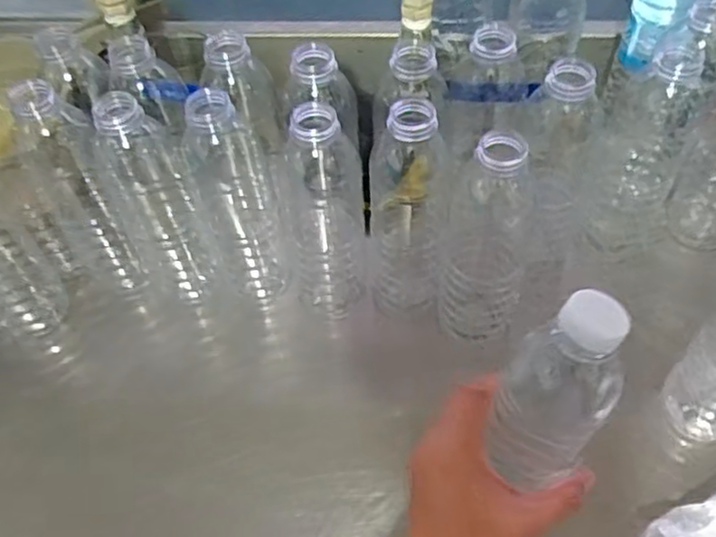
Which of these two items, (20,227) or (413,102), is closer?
(413,102)

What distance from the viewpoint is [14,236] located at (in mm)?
565

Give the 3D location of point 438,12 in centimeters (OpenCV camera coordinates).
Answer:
(6.8, -21.6, 57.3)

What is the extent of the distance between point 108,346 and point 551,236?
0.412 meters

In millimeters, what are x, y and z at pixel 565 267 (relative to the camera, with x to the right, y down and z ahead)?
(189, -1, 619)

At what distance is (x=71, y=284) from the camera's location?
616 mm

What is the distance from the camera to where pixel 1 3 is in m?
0.819

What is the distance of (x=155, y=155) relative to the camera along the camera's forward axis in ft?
1.784

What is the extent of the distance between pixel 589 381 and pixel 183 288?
379mm

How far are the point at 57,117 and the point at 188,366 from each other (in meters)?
0.239

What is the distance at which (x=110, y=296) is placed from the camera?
2.045ft

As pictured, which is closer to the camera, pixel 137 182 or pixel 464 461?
pixel 464 461

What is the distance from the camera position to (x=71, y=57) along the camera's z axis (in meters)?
0.513

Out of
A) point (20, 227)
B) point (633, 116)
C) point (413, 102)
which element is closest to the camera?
point (413, 102)

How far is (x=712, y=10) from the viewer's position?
0.509m

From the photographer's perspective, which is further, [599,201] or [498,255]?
[599,201]

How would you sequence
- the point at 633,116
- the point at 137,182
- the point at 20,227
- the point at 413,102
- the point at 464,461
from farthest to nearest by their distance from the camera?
the point at 633,116 → the point at 20,227 → the point at 137,182 → the point at 413,102 → the point at 464,461

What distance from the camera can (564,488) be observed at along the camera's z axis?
385 mm

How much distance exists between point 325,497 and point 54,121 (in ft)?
1.117

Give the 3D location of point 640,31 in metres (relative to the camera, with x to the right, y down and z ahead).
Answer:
(0.239, -0.200, 0.572)

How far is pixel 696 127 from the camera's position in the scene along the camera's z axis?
594 mm

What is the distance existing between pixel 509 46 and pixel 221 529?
405mm

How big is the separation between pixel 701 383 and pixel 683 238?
0.169 metres
